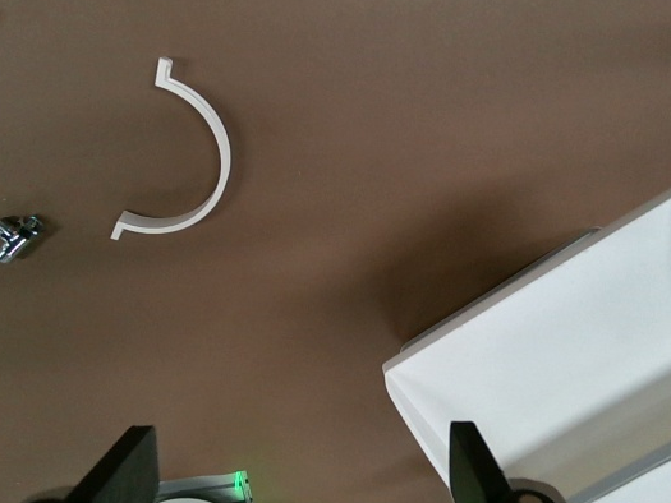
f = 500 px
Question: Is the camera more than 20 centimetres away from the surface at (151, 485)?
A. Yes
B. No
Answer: B

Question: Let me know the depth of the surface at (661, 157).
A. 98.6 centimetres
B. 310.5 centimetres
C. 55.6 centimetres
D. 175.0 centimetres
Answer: C

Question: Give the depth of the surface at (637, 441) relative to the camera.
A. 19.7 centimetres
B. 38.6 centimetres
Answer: B

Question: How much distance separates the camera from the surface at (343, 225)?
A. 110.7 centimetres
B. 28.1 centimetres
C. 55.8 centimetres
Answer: C

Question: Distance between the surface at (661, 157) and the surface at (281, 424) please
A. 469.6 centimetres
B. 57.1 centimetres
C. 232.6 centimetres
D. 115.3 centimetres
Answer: B

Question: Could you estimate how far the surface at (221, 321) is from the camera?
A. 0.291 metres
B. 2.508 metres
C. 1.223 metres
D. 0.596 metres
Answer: D

